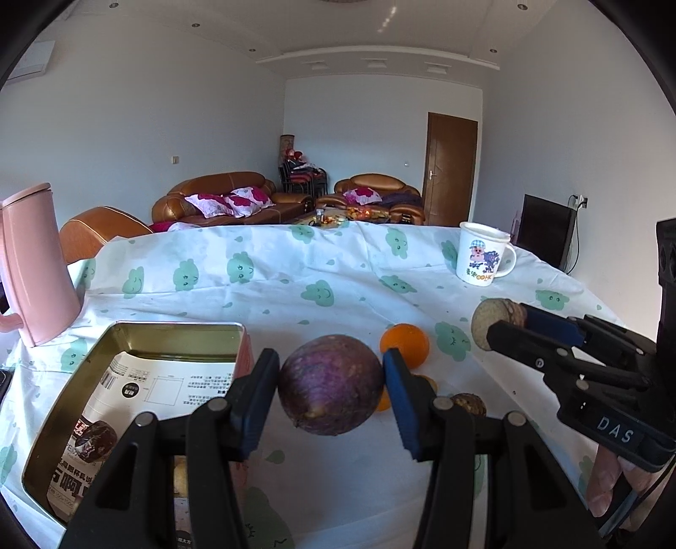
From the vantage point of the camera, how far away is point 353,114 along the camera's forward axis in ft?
12.26

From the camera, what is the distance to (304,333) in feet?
0.90

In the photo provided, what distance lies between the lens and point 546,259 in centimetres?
135.0

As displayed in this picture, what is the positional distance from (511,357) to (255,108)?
447.4 centimetres

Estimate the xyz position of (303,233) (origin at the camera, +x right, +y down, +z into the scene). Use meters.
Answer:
(-0.047, -0.095, 0.431)

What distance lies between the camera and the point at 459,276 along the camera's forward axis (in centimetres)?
43.5

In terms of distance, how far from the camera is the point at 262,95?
3.28 metres

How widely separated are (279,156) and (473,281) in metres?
4.69

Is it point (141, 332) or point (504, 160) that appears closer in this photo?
point (141, 332)

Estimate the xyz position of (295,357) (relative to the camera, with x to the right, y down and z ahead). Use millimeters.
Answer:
(-15, 30, 109)

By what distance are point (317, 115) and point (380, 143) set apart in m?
1.27

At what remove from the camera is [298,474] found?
0.443 ft

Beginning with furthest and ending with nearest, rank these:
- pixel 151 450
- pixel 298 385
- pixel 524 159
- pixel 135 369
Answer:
1. pixel 524 159
2. pixel 135 369
3. pixel 298 385
4. pixel 151 450

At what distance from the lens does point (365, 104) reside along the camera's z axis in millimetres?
3613

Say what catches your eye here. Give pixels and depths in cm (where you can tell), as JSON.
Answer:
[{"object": "desk", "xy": [347, 291], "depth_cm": 36.1}, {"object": "printed paper sheet", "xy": [140, 392], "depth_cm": 17.0}, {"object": "open metal tin", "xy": [126, 338], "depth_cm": 19.7}, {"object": "orange", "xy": [405, 344]}, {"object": "person", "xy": [609, 482]}, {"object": "round purple fruit", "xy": [331, 383], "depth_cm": 9.6}]

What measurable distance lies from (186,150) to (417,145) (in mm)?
3497

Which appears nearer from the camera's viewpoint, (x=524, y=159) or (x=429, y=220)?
(x=524, y=159)

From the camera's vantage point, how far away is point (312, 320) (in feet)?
0.97
